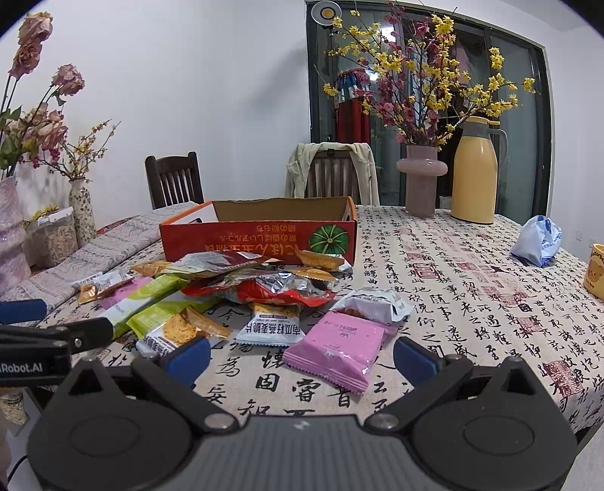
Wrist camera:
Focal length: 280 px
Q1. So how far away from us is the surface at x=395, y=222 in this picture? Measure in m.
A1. 0.667 m

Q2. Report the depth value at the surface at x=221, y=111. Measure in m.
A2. 1.682 m

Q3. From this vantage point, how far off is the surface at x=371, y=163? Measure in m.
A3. 1.478 m

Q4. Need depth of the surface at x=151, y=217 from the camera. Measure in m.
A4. 0.748 m

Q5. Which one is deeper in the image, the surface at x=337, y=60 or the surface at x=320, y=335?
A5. the surface at x=337, y=60

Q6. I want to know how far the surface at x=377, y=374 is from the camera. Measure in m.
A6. 0.216 m

